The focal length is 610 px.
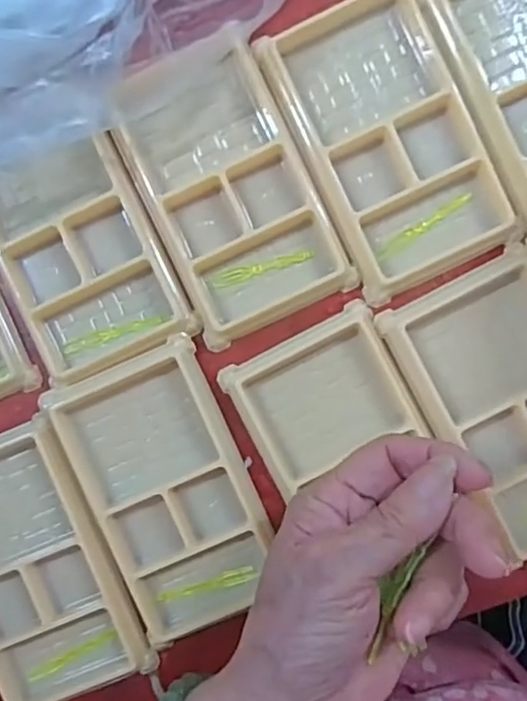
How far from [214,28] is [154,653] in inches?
12.01

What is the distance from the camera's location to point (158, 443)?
0.299 meters

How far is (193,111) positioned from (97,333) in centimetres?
11.9

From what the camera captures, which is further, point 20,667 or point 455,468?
point 20,667

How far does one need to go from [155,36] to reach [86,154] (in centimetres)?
6.3

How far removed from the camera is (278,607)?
0.215 meters

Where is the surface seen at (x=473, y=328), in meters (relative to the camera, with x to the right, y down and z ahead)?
(0.102, -0.010, 0.303)

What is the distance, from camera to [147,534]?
301 mm

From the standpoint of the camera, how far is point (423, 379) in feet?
0.960

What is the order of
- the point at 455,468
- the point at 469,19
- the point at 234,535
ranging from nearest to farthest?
the point at 455,468 → the point at 234,535 → the point at 469,19

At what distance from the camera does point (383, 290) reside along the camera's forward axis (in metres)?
0.296

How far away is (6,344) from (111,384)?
0.055 meters

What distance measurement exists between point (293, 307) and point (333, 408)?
5.3 cm

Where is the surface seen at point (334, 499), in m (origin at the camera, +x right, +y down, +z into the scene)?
(0.028, 0.059, 0.237)

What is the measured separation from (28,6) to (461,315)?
0.799 ft

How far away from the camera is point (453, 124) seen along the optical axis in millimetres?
302

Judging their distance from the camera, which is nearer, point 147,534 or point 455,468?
point 455,468

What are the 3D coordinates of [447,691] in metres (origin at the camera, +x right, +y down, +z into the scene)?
(0.100, 0.187, 0.321)

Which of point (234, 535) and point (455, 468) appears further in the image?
point (234, 535)

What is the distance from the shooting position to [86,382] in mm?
294

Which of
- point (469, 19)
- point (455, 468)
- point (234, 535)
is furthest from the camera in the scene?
point (469, 19)

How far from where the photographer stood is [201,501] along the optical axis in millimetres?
296

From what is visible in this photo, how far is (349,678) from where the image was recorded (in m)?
0.218
